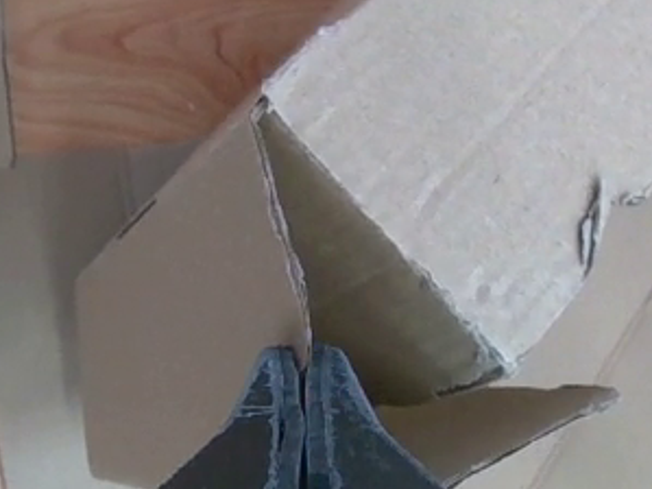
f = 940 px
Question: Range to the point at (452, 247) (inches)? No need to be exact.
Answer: about 6 inches

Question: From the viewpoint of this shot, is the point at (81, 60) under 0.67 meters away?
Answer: yes

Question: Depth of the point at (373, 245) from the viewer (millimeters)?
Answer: about 141 millimeters

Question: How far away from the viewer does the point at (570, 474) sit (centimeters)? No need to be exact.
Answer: about 47 centimeters

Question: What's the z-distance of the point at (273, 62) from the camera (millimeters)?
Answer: about 378 millimeters

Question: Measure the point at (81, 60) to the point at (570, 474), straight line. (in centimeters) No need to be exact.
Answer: about 30 centimeters

